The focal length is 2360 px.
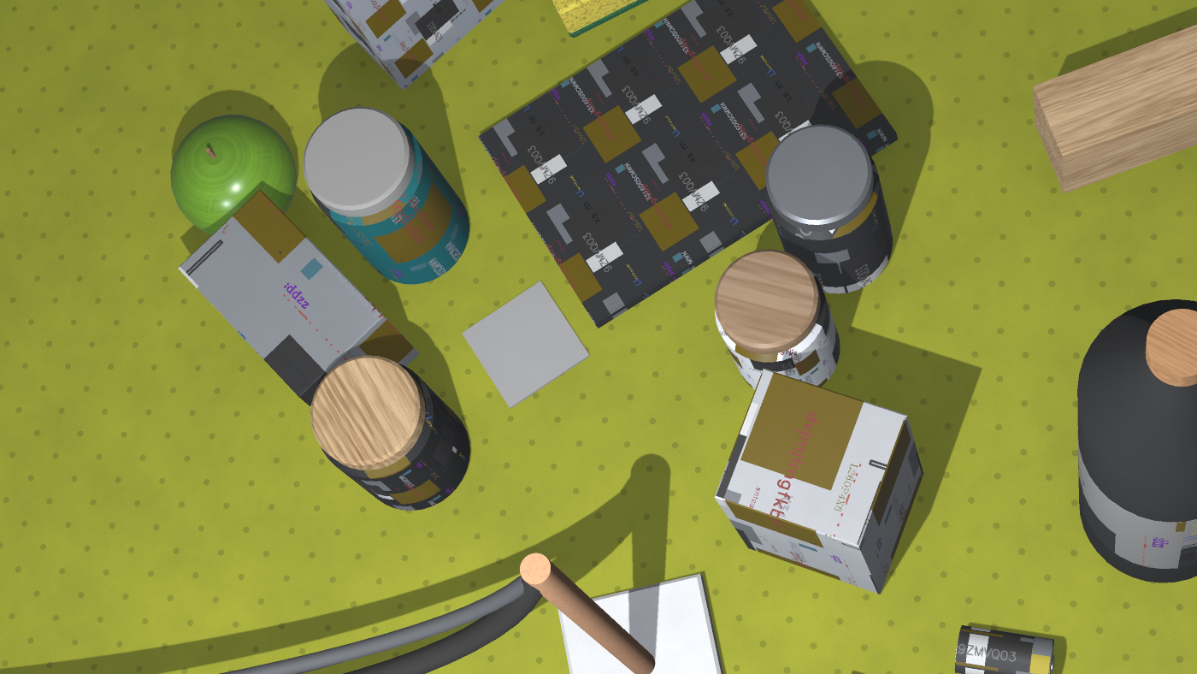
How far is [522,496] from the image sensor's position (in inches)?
53.77

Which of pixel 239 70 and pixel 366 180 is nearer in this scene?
pixel 366 180

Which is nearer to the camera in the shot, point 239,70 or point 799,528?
point 799,528

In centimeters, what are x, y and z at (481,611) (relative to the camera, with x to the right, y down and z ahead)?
(-5.4, 12.8, 110.2)

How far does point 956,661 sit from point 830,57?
36.6 centimetres

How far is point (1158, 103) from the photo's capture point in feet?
4.257

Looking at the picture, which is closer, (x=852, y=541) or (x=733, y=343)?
(x=852, y=541)

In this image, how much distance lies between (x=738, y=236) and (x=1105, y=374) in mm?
359

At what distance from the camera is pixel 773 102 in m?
1.395

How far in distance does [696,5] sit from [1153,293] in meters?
0.322

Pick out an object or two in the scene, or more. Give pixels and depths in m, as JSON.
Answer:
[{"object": "battery", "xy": [1002, 653], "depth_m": 1.261}, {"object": "book", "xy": [674, 143], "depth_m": 1.400}]

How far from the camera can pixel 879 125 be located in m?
1.378

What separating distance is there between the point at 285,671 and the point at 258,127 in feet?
1.287

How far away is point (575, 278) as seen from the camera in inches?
54.61

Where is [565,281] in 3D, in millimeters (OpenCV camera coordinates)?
(-19, -33, 1399)

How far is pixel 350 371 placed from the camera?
129.1cm

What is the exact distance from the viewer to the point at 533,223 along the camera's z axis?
1402 mm

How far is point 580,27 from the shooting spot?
1.434m
